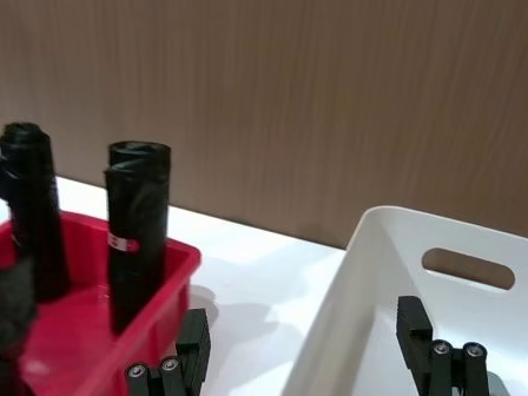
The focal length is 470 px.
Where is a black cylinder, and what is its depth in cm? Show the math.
Location: (138, 171)
Endpoints: (109, 237), (165, 237)
Apparent size = 165 - 109 = 56 px
Physical size ≈ 4.2 cm
Depth = focal length × physical size / apparent size = 470 × 4.2 / 56 = 35.2 cm
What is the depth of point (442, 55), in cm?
43.0
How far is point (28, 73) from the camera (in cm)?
57.5
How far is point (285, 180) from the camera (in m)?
0.535
